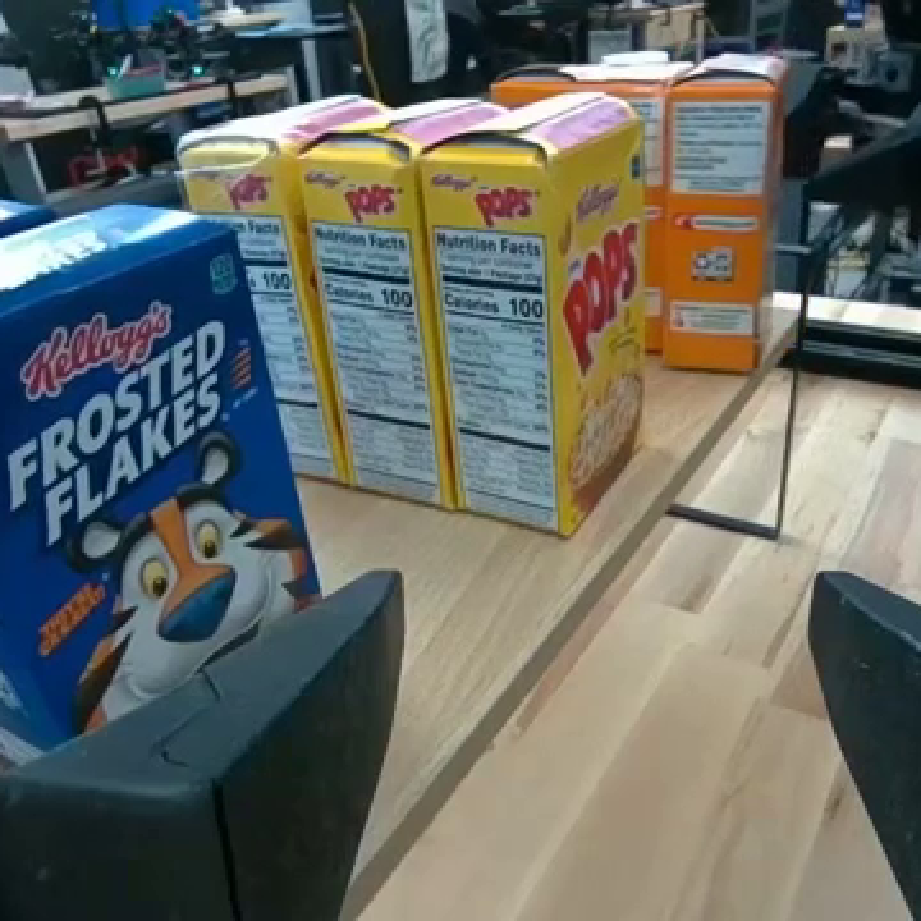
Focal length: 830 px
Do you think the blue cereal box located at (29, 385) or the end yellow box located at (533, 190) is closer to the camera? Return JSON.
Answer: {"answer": "blue cereal box"}
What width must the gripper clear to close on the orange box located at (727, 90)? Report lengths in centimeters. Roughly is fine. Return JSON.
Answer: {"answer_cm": 4}
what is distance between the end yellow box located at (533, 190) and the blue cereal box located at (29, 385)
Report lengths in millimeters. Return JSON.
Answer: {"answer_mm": 131}
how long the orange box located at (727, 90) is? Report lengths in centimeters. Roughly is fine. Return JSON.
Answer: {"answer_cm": 13}
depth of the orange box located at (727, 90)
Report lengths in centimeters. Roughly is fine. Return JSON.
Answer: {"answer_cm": 32}
